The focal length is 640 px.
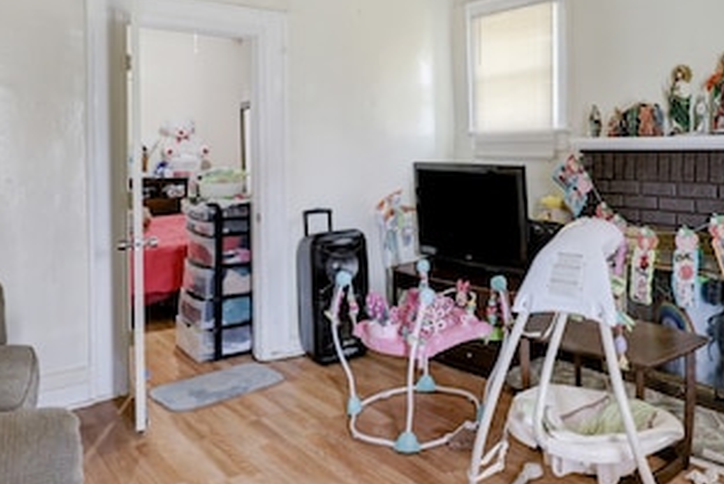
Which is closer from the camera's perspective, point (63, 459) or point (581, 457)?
point (63, 459)

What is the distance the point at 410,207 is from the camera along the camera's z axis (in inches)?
181

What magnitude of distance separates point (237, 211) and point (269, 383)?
1135 millimetres

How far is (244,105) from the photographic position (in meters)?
6.53

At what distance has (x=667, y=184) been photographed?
3.01 metres

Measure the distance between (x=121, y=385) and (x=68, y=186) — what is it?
1100 mm

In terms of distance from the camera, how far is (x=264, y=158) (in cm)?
415

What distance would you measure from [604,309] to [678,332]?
1132mm

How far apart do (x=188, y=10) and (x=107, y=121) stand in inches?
29.9

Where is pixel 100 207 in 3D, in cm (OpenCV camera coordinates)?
(-131, -19, 370)

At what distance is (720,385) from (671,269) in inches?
24.1

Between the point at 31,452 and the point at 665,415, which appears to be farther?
the point at 665,415

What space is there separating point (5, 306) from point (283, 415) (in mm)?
1380

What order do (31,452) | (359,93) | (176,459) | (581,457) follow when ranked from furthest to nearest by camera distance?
(359,93)
(176,459)
(581,457)
(31,452)

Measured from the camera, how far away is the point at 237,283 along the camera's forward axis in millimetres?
4356

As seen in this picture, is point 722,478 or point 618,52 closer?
point 722,478

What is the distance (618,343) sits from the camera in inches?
84.7

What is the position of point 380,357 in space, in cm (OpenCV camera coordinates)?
(16, 74, 426)

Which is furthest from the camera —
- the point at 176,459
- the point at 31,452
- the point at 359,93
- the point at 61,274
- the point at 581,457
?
the point at 359,93

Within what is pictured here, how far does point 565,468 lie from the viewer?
1.95m

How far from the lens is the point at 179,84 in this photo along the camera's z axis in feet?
23.4

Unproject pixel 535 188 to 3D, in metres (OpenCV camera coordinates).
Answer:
(1.16, -0.35, 4.08)

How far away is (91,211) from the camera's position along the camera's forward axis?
368 cm
